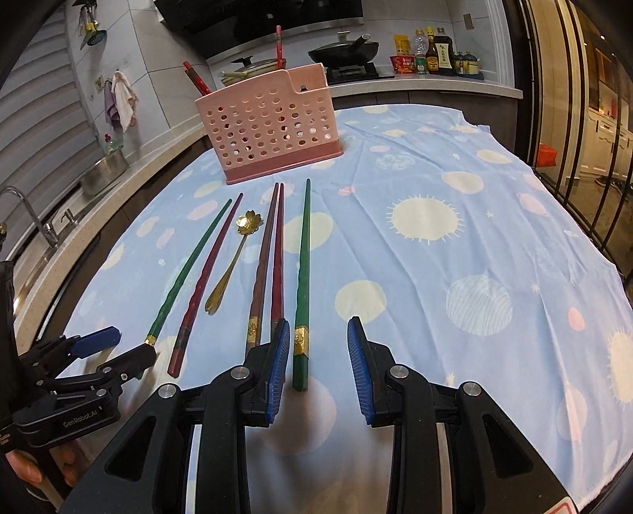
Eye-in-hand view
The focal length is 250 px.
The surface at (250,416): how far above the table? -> 0.057 m.
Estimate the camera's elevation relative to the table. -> 0.129 m.
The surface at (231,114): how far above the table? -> 0.102 m.
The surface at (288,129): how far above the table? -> 0.055 m.
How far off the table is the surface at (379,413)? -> 0.050 m.
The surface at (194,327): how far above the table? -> 0.000 m.
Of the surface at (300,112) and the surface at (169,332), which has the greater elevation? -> The surface at (300,112).
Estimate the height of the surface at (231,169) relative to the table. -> 0.022 m.
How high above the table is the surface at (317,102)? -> 0.083 m.
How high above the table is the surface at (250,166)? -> 0.017 m.
